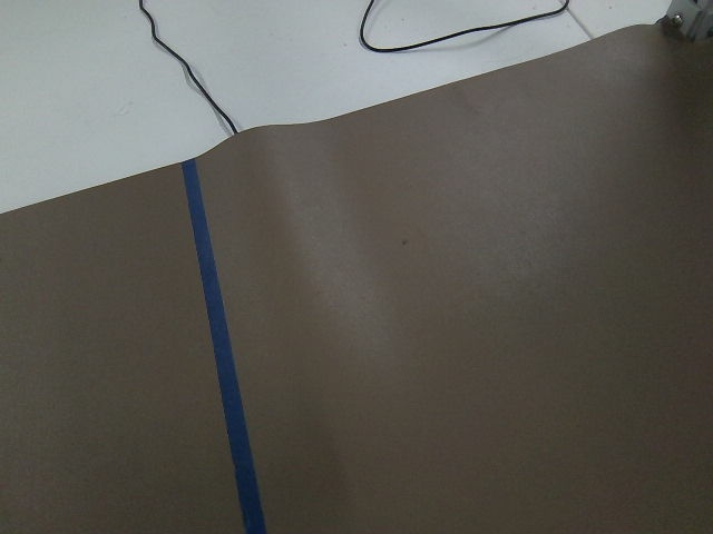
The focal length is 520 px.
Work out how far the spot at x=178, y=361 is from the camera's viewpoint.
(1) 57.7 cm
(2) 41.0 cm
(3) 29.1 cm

3

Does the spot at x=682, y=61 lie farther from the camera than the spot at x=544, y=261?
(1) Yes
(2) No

1

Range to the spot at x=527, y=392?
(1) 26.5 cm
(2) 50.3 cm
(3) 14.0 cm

1

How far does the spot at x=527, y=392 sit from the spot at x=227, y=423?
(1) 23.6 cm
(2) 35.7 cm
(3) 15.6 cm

3

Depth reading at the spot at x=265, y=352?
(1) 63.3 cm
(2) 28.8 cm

2

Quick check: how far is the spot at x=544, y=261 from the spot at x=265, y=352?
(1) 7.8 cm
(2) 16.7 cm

2

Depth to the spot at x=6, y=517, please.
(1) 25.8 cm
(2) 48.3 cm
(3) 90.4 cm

1

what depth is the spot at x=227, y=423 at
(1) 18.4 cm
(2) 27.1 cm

2

